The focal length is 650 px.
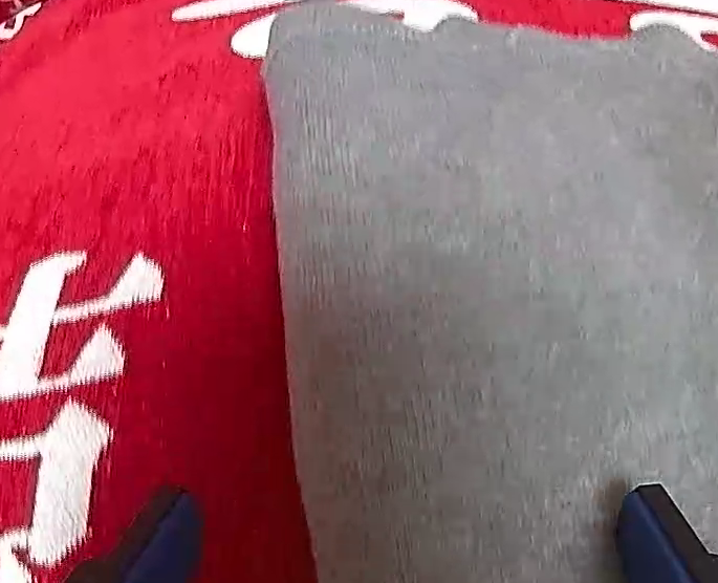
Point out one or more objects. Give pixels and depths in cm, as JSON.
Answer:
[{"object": "grey knit garment", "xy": [612, 339], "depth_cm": 13.4}, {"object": "red sofa cover", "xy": [36, 150], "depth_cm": 26.3}]

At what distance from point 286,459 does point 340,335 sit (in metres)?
0.049

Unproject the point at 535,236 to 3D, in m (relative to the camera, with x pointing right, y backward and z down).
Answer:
(0.042, -0.150, -0.013)

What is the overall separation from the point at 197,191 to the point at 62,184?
6.5cm

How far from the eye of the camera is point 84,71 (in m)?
0.300

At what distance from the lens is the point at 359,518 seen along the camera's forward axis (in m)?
0.115

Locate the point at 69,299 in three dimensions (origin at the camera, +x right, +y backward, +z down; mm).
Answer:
(-98, -203, 2)

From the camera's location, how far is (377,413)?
0.125 meters

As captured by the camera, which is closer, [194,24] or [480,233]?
[480,233]

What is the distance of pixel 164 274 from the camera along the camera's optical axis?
0.204 m

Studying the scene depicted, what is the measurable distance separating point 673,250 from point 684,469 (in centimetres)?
5.9

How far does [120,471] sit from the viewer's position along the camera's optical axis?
0.168m

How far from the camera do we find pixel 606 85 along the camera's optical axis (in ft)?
0.635

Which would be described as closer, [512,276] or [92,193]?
[512,276]

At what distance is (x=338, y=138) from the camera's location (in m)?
0.172

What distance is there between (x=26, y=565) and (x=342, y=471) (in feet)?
0.354

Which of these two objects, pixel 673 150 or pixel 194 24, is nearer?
pixel 673 150

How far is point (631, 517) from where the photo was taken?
0.334 feet
